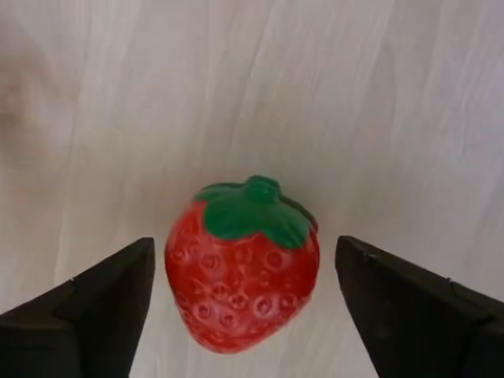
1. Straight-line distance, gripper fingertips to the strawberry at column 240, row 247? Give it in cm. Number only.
3.0
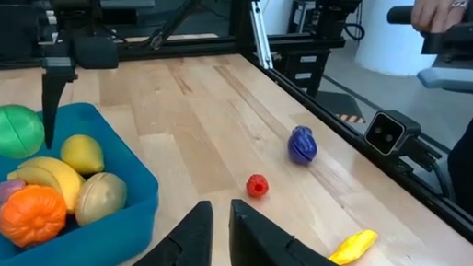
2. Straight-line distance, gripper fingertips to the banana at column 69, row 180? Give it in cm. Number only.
21.2
